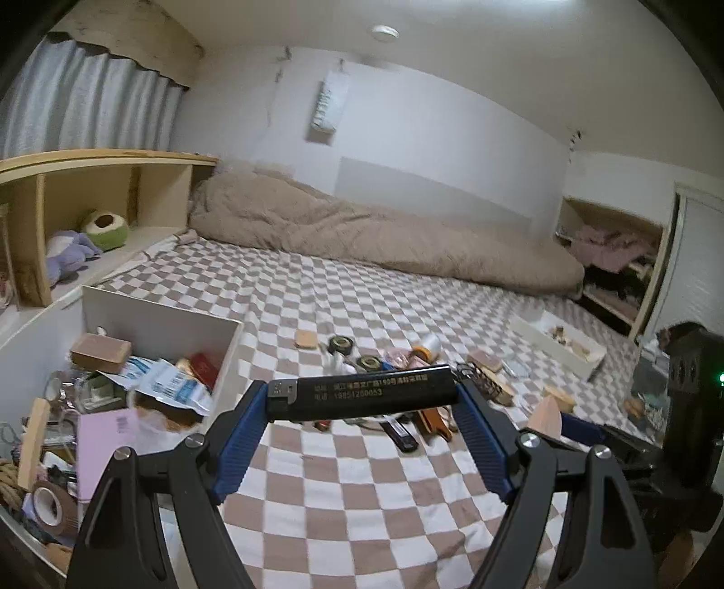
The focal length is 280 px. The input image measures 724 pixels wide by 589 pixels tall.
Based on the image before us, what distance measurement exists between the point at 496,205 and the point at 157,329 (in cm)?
158.8

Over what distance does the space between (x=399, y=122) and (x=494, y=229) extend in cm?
72.5

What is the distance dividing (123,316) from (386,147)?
1.267 m

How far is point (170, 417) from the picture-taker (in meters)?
0.214

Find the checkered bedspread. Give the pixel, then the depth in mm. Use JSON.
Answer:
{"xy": [362, 499], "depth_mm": 247}

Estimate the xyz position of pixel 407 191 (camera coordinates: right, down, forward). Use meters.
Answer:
(0.236, -0.583, 1.257)

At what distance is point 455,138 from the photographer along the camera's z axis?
3.810 feet

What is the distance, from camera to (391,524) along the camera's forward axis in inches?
8.63

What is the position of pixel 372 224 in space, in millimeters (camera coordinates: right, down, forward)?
(54, -352, 1085)

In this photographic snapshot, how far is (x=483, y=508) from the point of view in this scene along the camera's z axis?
24.2 centimetres

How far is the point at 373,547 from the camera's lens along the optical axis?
0.191 meters

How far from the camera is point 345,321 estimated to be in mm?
622

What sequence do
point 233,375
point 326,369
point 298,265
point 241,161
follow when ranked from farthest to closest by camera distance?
point 241,161 → point 298,265 → point 326,369 → point 233,375

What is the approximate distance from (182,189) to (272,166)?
412 millimetres

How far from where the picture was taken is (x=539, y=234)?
56.69 inches

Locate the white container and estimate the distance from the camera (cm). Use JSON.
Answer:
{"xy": [159, 317], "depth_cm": 27.8}

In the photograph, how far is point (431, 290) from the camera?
93.6 centimetres

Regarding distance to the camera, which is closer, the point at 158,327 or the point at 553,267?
the point at 158,327

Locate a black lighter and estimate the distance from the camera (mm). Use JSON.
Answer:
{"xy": [360, 393], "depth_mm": 108}

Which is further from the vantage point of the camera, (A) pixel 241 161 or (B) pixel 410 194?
(B) pixel 410 194
